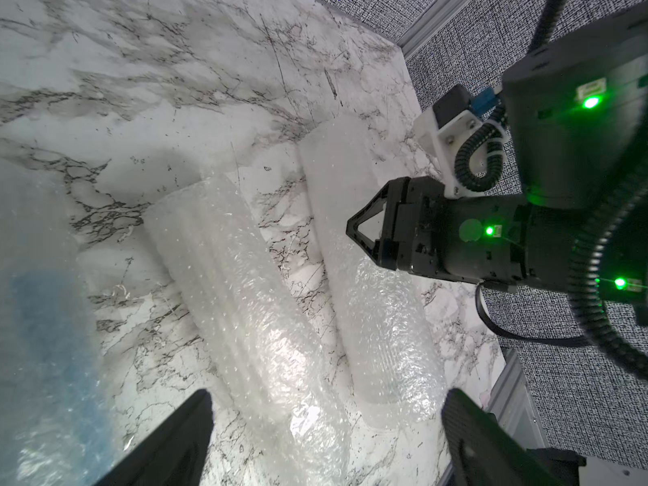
> Of the spot at pixel x=379, y=63 and the spot at pixel x=92, y=77, is the latter farther from the camera? Answer yes or no.
no
> Find the depth of the spot at pixel x=629, y=77. Tell me briefly.
The spot at pixel x=629, y=77 sits about 7.9 cm away.
> How far is the spot at pixel x=92, y=77 to the spot at pixel x=549, y=333? Tell me briefly.
About 80.0 cm.
> Determine whether the spot at pixel x=623, y=248 is positioned at a distance of less than 20 cm from the camera. Answer yes or no.
yes
> Identify the one closer to the camera: the spot at pixel x=560, y=260 or the spot at pixel x=549, y=333. Tell me briefly.
Pretty sure it's the spot at pixel x=560, y=260.
> how far between the spot at pixel x=379, y=63 and the spot at pixel x=560, y=260
Tell me briefly.
My estimate is 53.2 cm.
> What's the depth to the spot at pixel x=639, y=250? Tell me briefly.
I'd say 10.6 cm.
